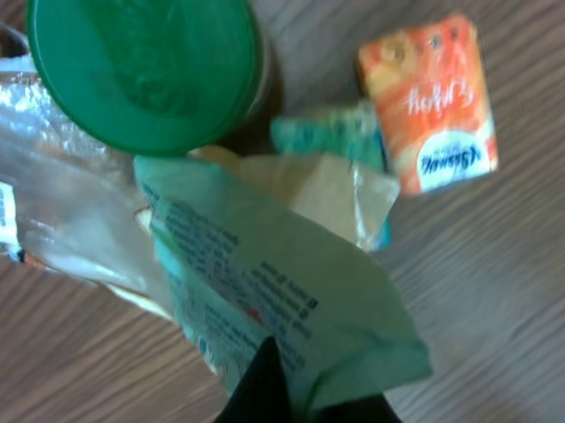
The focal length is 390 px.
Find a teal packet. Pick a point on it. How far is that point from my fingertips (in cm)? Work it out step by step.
Where the fingertips would meet: pixel (319, 359), depth ~ 9.5 cm
Teal packet: pixel (339, 131), depth ~ 18.4 cm
Forward = object depth - fingertip depth = 18.4 - 9.5 = 8.9 cm
Right of the fingertips ~ 0.9 cm
Down from the fingertips ~ -7.4 cm
Total distance = sqrt(forward**2 + right**2 + down**2) = sqrt(8.9**2 + 0.9**2 + (-7.4)**2) = 11.6 cm
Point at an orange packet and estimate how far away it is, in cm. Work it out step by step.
Location: (422, 71)
Edge pixels: (411, 28), (457, 181)
Size in the image = sqrt((457 - 411)**2 + (181 - 28)**2) = 160 px
Real size ~ 7.5 cm
Distance = focal length * real size / size in the image = 390 * 7.5 / 160 = 18.3 cm
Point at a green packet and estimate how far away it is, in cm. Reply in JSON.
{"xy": [269, 277], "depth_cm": 8.6}
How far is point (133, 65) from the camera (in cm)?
11.6
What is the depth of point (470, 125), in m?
0.186
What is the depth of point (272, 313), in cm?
8.2
